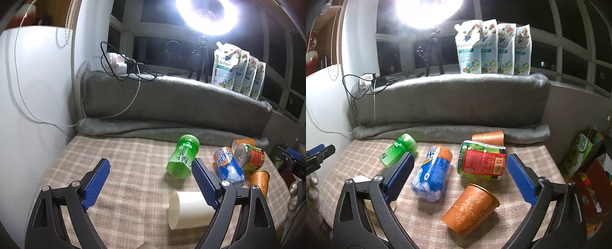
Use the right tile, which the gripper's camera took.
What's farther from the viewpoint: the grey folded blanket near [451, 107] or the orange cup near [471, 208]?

The grey folded blanket

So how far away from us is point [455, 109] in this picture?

368 millimetres

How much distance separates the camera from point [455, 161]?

306 millimetres

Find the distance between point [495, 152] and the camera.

223 millimetres

